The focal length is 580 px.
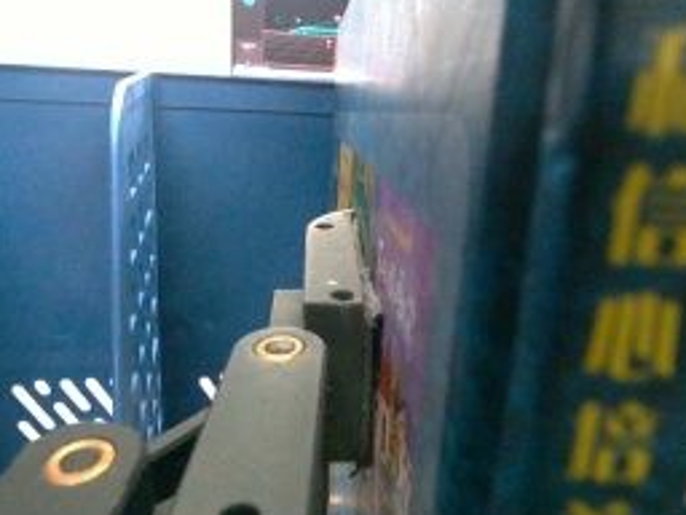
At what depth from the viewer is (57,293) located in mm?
248

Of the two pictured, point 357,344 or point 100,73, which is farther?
point 100,73

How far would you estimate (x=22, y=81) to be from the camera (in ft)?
0.718

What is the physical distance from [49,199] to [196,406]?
0.383 feet

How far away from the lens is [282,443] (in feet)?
0.204

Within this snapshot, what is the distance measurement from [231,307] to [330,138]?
88mm

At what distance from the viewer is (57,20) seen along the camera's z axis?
1295 millimetres

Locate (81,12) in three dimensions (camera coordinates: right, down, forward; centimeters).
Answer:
(-58.6, -55.0, 131.7)

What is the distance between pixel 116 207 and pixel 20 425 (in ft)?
0.560

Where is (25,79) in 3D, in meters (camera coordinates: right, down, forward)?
(-0.119, -0.067, 0.219)

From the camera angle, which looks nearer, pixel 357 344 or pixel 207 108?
pixel 357 344

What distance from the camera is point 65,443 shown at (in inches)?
2.47

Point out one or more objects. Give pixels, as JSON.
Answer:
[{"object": "book", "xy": [529, 282]}, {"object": "blue divider wall", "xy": [132, 242]}]

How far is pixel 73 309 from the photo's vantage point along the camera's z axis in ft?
0.826

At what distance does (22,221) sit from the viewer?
0.770 ft

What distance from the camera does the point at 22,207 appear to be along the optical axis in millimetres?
233

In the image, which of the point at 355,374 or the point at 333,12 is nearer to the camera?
the point at 355,374

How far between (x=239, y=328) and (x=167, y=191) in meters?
0.071
